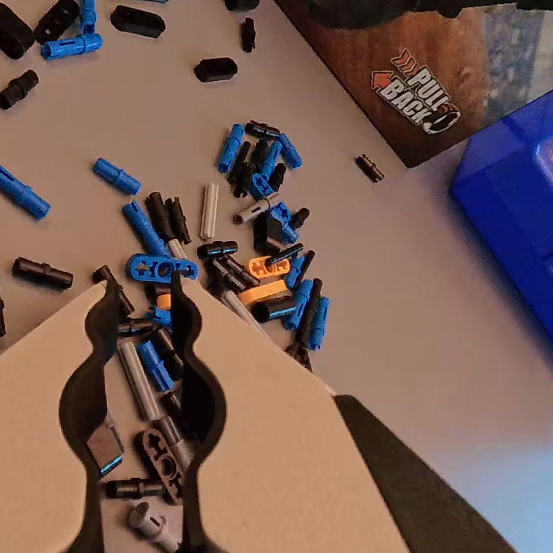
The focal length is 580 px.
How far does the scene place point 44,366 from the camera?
9.2cm

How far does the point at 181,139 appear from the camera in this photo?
0.708 ft

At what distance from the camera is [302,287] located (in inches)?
9.06

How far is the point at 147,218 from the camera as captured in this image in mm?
187

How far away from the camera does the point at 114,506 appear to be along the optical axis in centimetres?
14.1

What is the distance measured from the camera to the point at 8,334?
0.135 metres

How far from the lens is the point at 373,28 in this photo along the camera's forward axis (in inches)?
12.02
